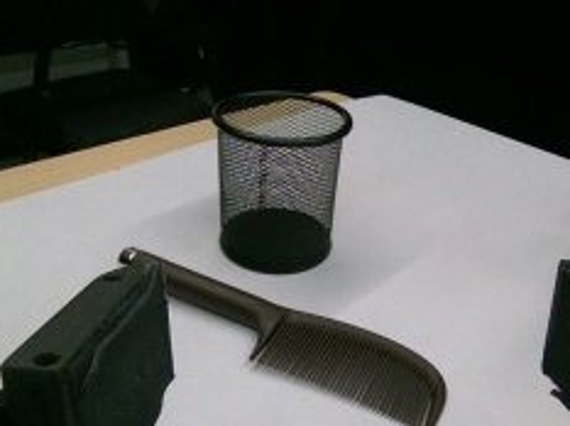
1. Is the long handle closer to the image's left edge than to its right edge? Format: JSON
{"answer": "yes"}
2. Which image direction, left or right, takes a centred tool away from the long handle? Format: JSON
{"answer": "right"}
